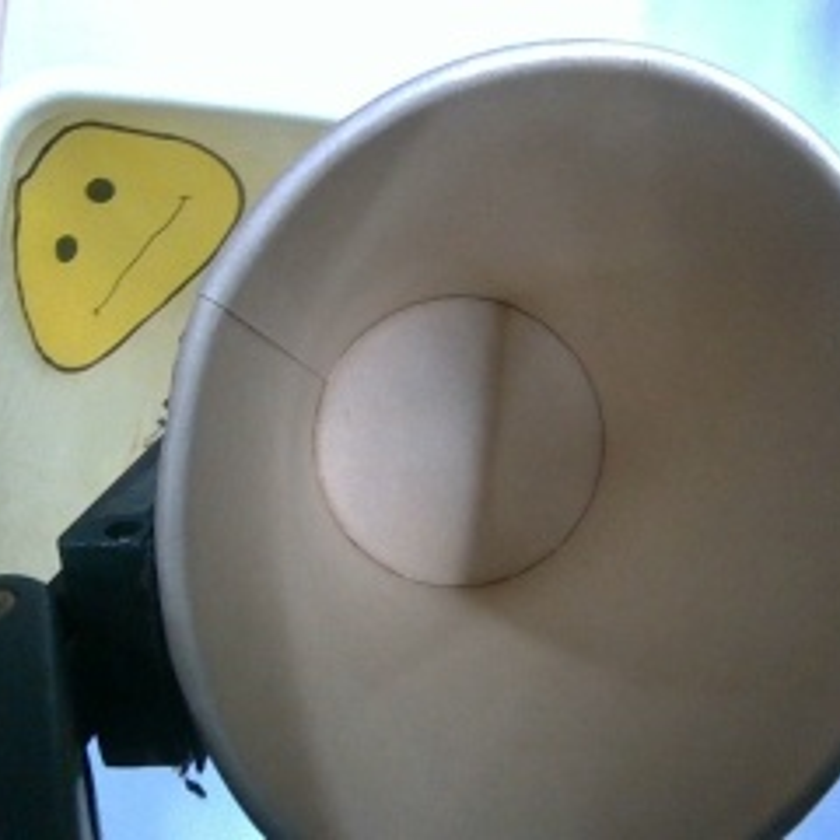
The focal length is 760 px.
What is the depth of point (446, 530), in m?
0.134
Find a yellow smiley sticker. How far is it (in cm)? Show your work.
Position in the image: (131, 194)
Opposite edges: (26, 303), (190, 140)
Size in pixels = sqrt((190 - 26)^2 + (303 - 140)^2) = 231 px
True size: about 6.7 cm
Distance from the camera = focal length * true size / size in pixels = 760 * 6.7 / 231 = 22.0 cm
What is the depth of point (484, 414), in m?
0.131
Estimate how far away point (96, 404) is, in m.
0.259
